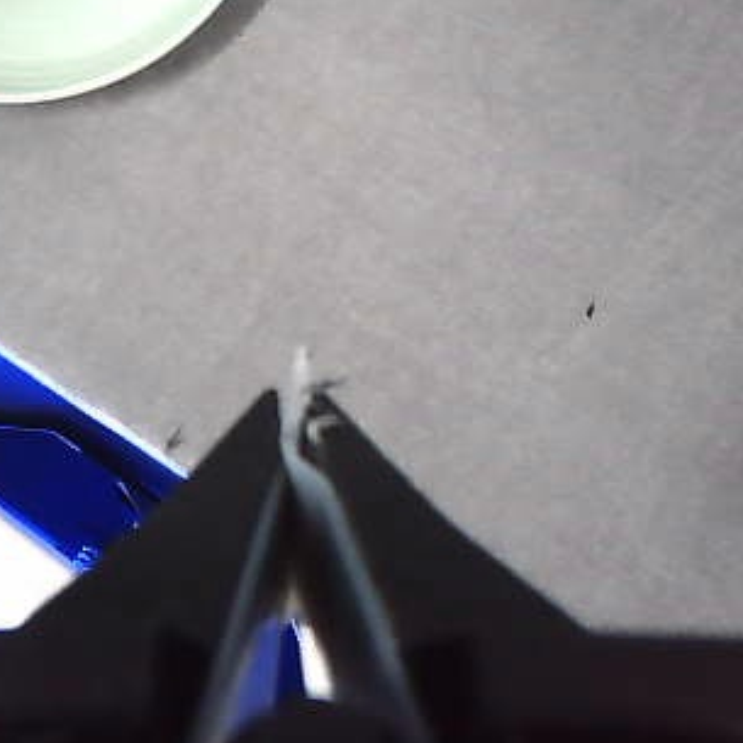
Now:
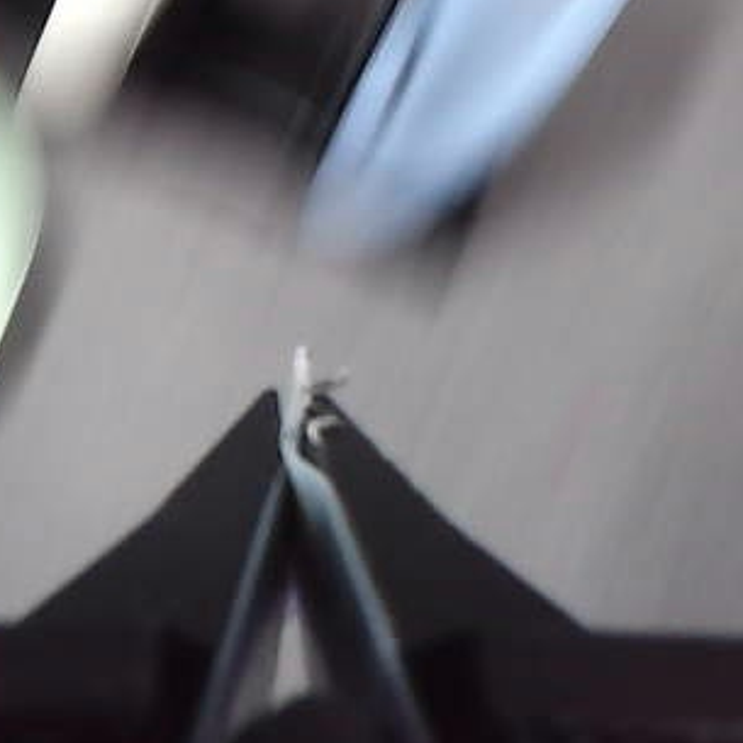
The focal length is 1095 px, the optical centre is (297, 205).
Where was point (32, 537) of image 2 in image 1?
[274, 175]
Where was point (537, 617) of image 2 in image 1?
on the gripper
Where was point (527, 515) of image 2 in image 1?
out of view
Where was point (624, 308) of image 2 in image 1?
out of view
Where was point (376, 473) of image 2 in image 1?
on the gripper
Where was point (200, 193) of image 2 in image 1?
out of view
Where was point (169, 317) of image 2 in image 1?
out of view
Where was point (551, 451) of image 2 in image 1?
out of view
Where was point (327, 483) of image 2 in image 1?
on the gripper
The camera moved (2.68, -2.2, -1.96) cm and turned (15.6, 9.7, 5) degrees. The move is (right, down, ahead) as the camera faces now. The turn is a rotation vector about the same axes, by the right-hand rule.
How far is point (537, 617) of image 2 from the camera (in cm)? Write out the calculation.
In image 1: it moves with the camera, so can't triangulate
Depth: about 8.2 cm
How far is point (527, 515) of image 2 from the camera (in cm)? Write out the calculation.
In image 1: out of view, so can't triangulate
Depth: about 44.9 cm
